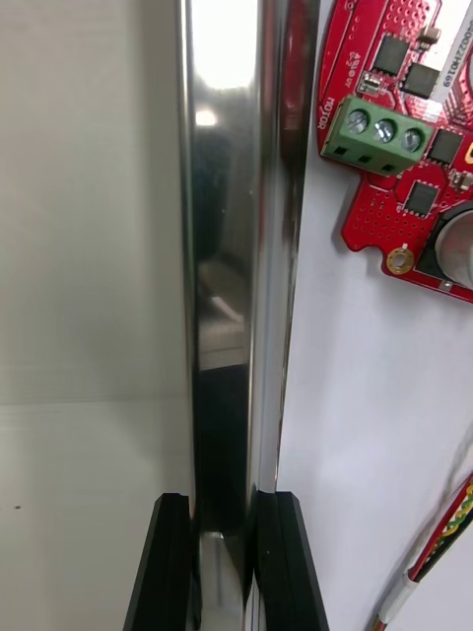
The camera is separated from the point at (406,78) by 8.1 cm.
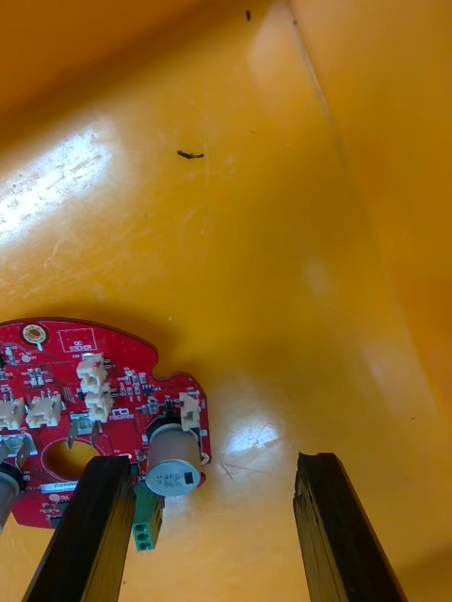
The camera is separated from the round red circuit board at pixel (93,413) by 10.5 cm.
